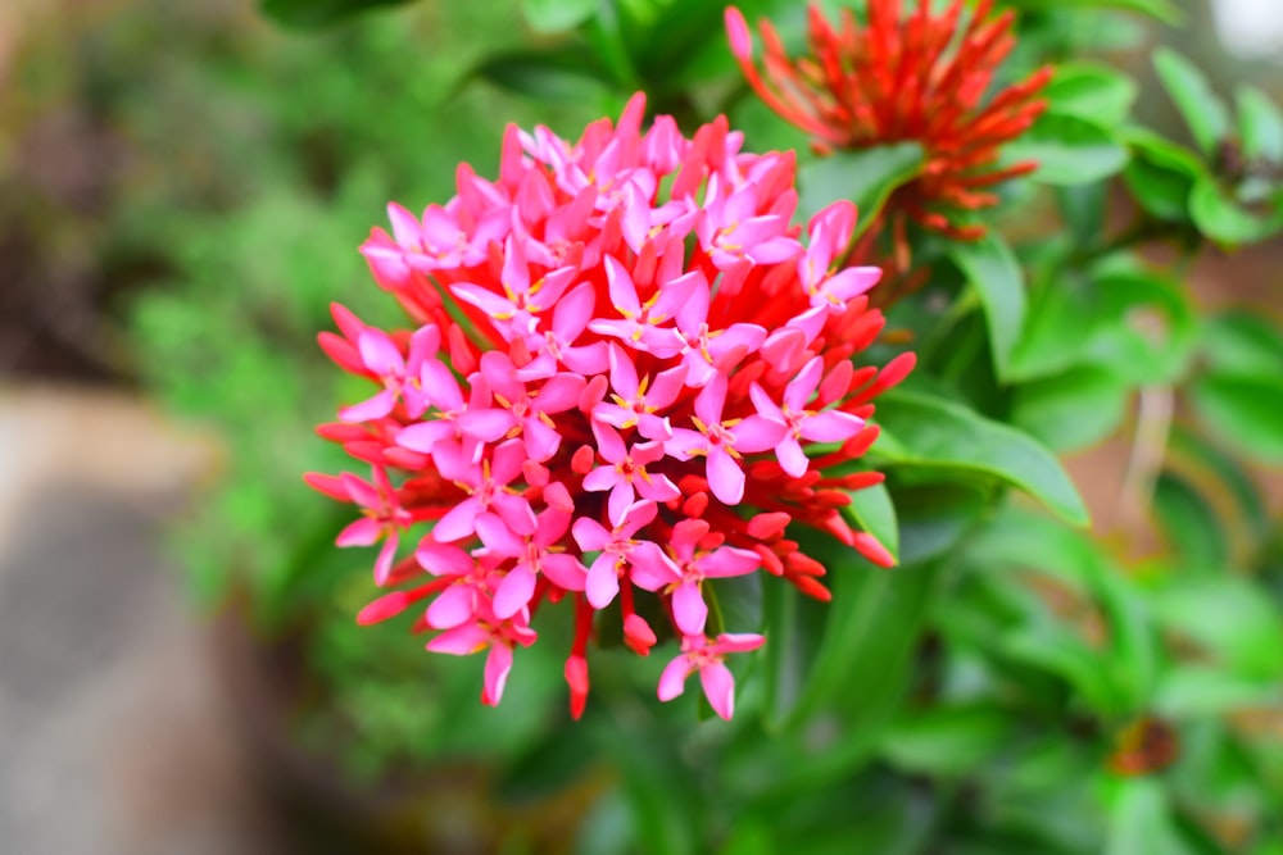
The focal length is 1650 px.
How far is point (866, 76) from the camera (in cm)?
28.2
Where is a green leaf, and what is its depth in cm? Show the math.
Position in the image: (977, 450)
Endpoints: (879, 406), (1084, 506)
Size in the image = sqrt((1084 - 879)^2 + (506 - 406)^2) = 228 px
True size ≈ 3.7 cm
Depth = focal length * true size / size in the image = 1650 * 3.7 / 228 = 26.8 cm
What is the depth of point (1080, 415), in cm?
34.4
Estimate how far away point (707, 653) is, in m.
0.245
